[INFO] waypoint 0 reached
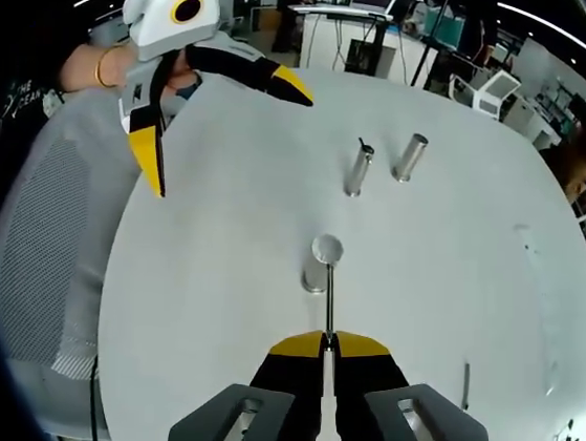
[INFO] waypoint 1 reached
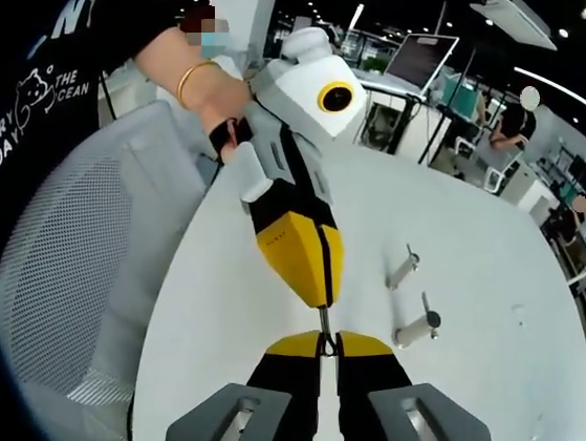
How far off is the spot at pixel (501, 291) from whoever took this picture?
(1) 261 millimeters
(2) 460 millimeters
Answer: (1)
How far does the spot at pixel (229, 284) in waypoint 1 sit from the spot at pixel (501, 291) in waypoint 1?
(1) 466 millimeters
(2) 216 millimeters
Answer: (1)
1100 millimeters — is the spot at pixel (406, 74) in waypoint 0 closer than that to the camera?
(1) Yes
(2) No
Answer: (2)
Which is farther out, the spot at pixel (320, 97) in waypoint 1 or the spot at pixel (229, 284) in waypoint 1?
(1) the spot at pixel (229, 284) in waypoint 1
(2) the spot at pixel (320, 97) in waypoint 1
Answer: (1)
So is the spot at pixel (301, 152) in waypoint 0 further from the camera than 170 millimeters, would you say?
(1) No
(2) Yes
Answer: (2)
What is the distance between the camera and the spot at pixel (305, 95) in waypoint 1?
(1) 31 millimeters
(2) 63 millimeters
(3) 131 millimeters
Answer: (3)
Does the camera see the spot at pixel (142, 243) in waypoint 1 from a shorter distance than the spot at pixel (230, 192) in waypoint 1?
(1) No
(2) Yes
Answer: (2)
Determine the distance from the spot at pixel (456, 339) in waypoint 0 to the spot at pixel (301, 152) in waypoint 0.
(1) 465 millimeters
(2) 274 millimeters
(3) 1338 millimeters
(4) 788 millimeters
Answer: (2)
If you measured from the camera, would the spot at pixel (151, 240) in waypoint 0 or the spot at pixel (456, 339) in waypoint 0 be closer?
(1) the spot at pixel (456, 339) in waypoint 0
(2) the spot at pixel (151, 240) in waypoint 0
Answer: (1)
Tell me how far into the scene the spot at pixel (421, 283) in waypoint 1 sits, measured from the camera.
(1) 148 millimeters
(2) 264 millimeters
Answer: (2)
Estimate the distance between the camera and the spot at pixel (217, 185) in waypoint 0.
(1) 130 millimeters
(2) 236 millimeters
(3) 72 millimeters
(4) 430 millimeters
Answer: (2)
